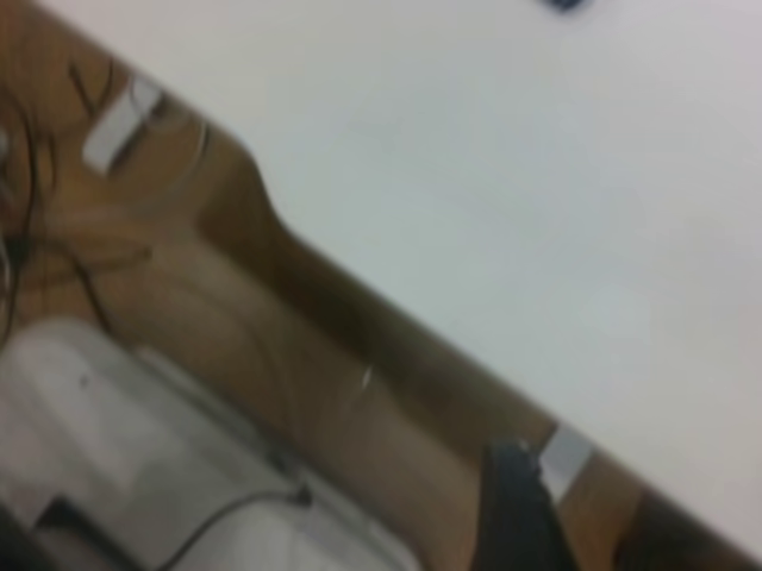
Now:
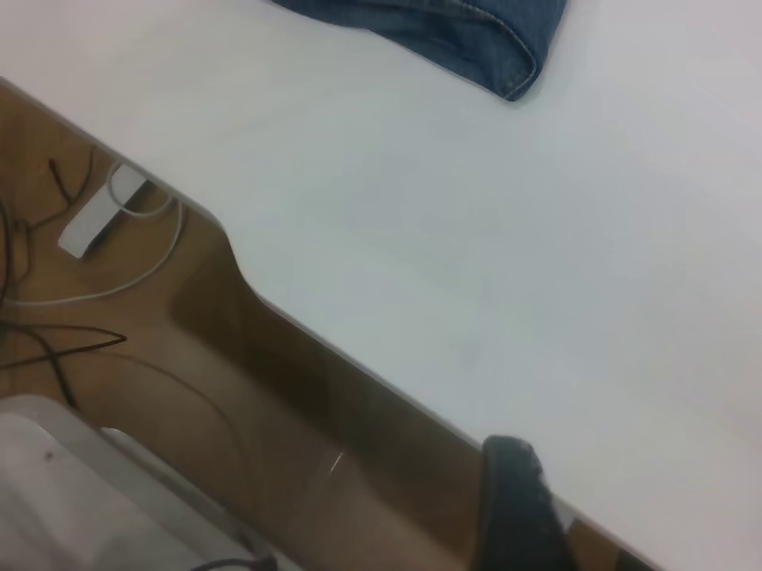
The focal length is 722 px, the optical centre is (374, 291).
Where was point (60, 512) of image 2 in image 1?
[96, 436]
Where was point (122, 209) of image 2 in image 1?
[143, 121]
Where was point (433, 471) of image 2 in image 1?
[460, 392]
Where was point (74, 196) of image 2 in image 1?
[95, 104]
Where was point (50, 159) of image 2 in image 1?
[71, 67]
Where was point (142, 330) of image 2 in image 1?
[169, 246]
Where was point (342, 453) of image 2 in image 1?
[369, 370]
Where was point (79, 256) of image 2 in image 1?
[103, 169]
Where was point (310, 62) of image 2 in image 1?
out of view
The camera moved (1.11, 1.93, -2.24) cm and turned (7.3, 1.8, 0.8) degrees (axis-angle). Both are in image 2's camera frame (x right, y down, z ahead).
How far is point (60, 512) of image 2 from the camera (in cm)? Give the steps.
Match in image 1: (96, 436)
Lens distortion: small
Corrected for the turn = (96, 436) rotated by (-7.3, -1.8, -0.8) degrees = (62, 542)
Parallax in y = 542 - 512 = 30 px
Pixels from centre = 542 - 291 = 251 px
Depth = (focal length * move down - pixels from centre * move ahead) / parallax = (722 * 1.93 - 251 * (-2.24)) / 30 = (1393.46 - (-562.24)) / 30 = 1955.7 / 30 = 65.2 cm
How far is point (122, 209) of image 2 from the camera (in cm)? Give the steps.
Match in image 1: (143, 121)
Lens distortion: small
Corrected for the turn = (143, 121) rotated by (-7.3, -1.8, -0.8) degrees = (121, 218)
Parallax in y = 218 - 209 = 9 px, too small to triangulate
Estimated depth ~ 140.3 cm
